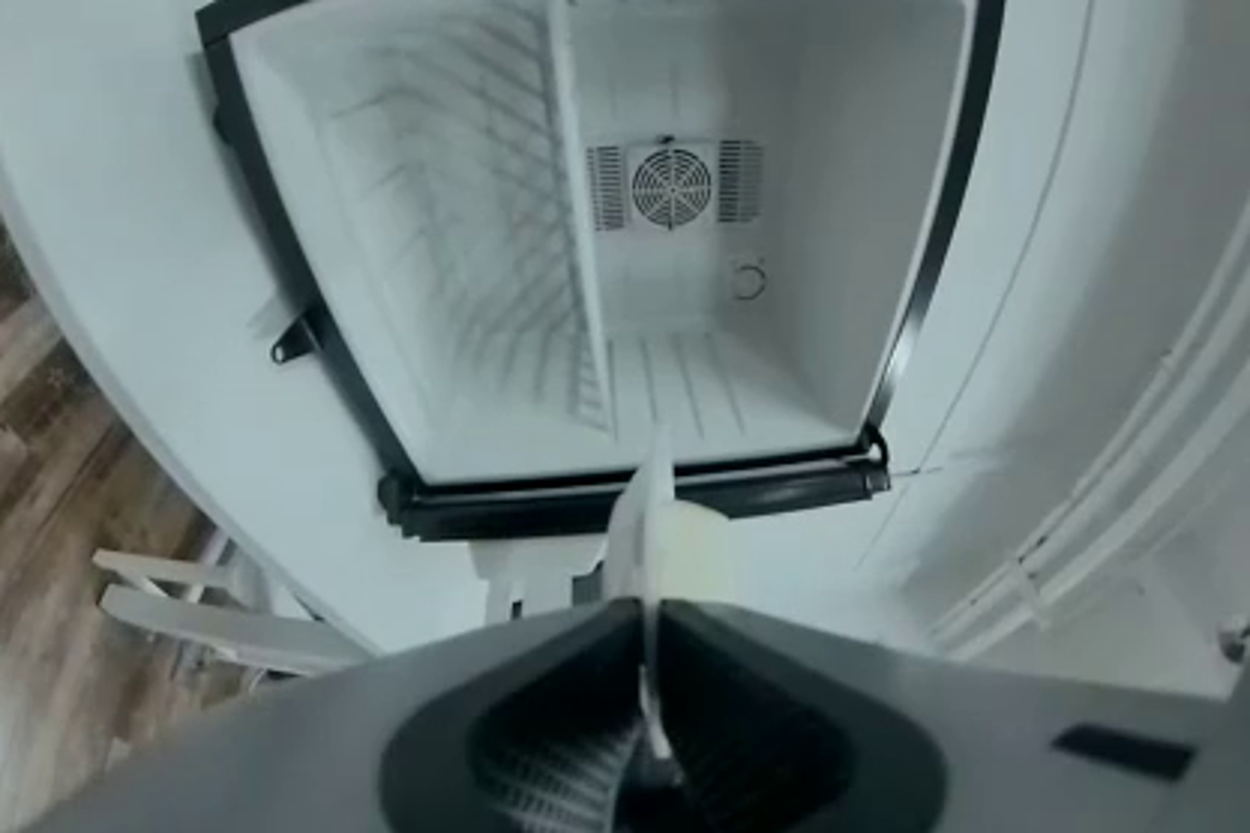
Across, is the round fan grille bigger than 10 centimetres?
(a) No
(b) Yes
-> (a) No
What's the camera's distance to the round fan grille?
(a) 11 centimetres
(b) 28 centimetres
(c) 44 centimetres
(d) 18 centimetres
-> (c) 44 centimetres
